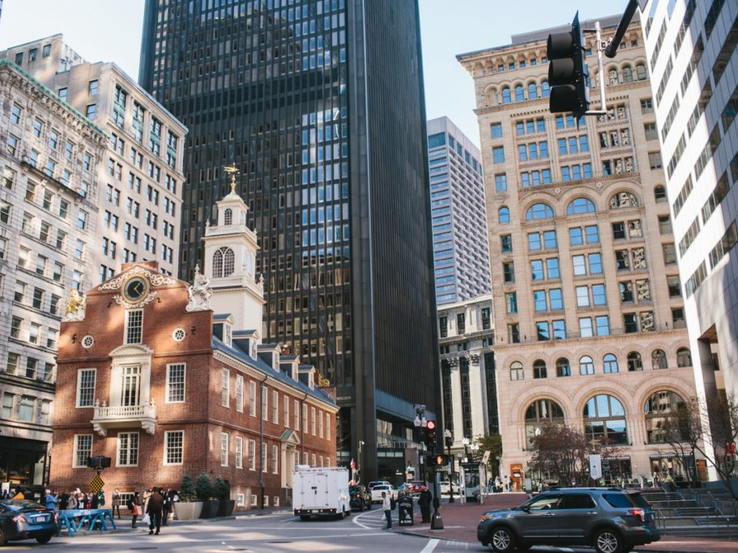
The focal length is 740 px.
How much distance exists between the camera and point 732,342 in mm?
45572

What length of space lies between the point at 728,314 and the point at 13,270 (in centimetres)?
5519

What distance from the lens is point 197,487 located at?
42.5 metres

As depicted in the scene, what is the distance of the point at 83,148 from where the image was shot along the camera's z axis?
74706mm

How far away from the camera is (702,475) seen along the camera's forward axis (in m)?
65.9

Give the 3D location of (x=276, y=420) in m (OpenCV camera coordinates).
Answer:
(-7.58, 11.83, 60.79)

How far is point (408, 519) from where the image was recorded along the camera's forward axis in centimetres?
3544

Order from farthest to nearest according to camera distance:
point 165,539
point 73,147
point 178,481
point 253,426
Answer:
point 73,147, point 253,426, point 178,481, point 165,539

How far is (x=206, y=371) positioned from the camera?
4758cm

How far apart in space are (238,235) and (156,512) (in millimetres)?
42233

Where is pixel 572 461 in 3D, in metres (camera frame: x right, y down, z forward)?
(15.76, 14.33, 57.87)

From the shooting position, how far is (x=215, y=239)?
69.6m

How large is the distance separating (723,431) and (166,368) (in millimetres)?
33353

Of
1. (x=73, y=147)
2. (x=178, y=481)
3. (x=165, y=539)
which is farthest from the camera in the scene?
(x=73, y=147)

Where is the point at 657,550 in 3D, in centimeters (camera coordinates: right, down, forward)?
(790, 750, 2048)

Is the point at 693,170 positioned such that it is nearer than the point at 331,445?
Yes

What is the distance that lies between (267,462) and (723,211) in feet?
122

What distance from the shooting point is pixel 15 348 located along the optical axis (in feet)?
205

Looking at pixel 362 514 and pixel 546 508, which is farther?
pixel 362 514

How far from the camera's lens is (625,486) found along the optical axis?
70989 mm

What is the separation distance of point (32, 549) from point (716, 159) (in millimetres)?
41716

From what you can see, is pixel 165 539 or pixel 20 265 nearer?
pixel 165 539

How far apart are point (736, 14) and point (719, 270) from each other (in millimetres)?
15684
